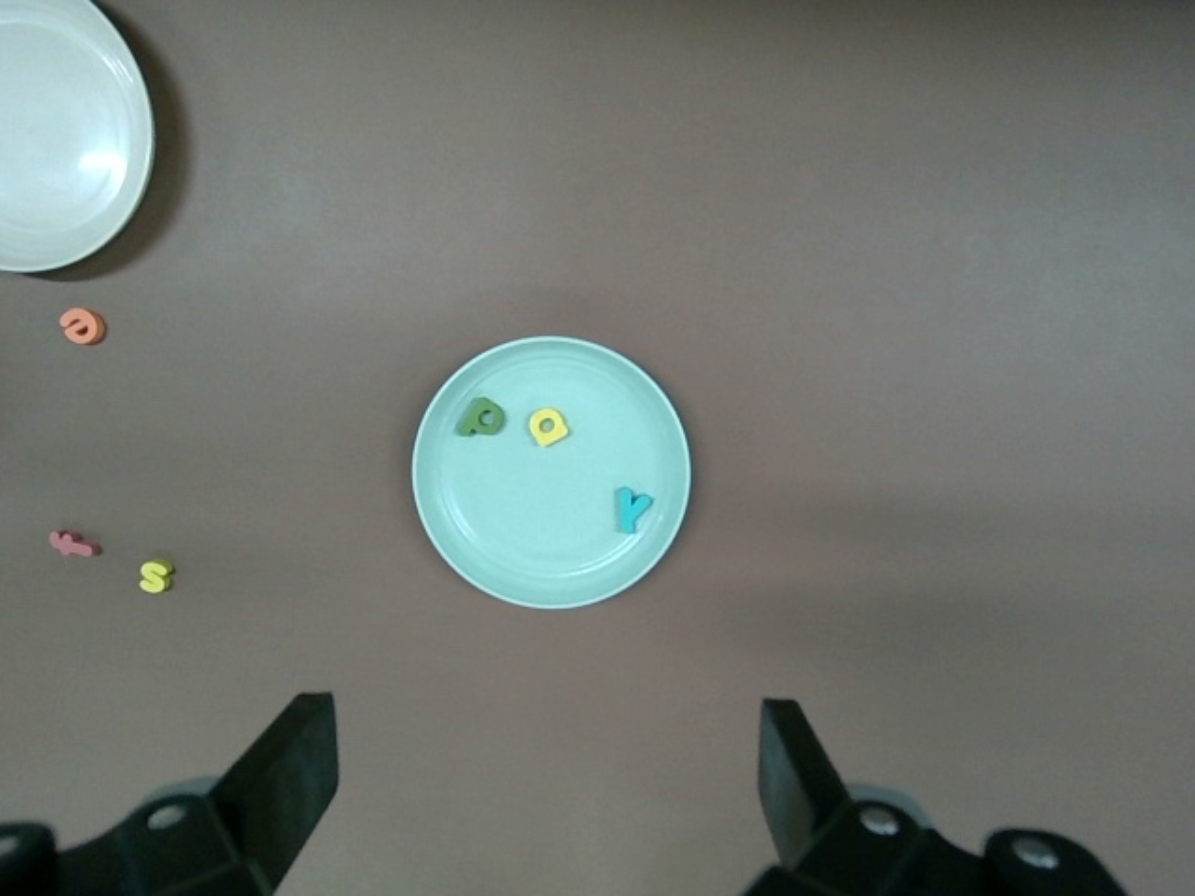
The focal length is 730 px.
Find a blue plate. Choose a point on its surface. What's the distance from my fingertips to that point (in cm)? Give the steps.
Where the fingertips would meet: at (554, 714), depth ≈ 16.4 cm
Blue plate: at (549, 527), depth ≈ 54.7 cm
Ahead = object depth - fingertip depth = 54.7 - 16.4 = 38.3 cm
Right of the fingertips ≈ -2.9 cm
Down from the fingertips ≈ -0.2 cm
Total distance = sqrt(ahead^2 + right^2 + down^2) = sqrt(38.3^2 + (-2.9)^2 + (-0.2)^2) = 38.4 cm
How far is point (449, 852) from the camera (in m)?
0.598
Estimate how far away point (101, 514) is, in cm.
55.5
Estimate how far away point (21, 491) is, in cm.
55.3
